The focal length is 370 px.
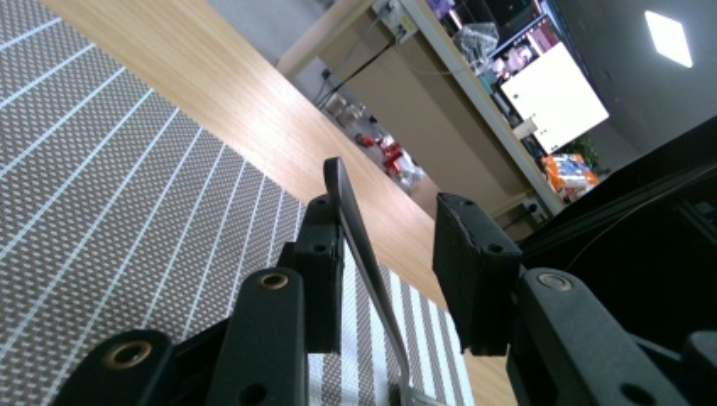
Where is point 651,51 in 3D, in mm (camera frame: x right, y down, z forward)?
(3100, -1606, 3850)

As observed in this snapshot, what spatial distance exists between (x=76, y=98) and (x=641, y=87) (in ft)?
18.495

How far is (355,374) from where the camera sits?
16.8 cm

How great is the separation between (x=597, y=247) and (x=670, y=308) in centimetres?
27.7

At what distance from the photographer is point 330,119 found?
85.35 inches

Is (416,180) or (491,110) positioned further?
(416,180)

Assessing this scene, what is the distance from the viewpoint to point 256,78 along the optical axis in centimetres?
24.5

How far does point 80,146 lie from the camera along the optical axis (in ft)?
0.403

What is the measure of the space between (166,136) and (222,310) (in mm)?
78

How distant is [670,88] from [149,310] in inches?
210.89

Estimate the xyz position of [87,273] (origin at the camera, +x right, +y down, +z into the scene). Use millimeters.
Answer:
(-78, 20, 105)

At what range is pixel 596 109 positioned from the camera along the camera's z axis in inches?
74.23

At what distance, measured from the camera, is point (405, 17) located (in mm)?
1304

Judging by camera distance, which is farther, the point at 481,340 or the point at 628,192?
the point at 628,192

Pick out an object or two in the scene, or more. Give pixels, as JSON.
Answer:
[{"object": "slim metal cutlery handle", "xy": [355, 246]}]

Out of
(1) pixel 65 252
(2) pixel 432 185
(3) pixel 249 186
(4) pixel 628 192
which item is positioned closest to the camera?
(1) pixel 65 252

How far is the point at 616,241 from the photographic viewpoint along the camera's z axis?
1.333 metres

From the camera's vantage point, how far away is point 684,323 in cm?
113.1
